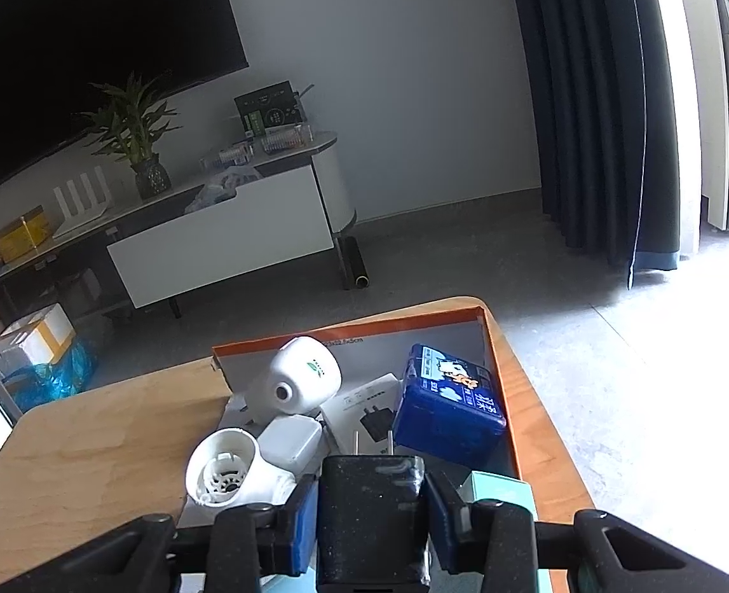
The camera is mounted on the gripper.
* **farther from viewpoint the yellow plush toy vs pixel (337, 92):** No yellow plush toy visible.
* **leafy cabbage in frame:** No.
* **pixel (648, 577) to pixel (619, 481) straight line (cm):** 71.8
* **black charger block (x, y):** (372, 530)
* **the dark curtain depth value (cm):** 101.3
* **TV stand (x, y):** (215, 224)
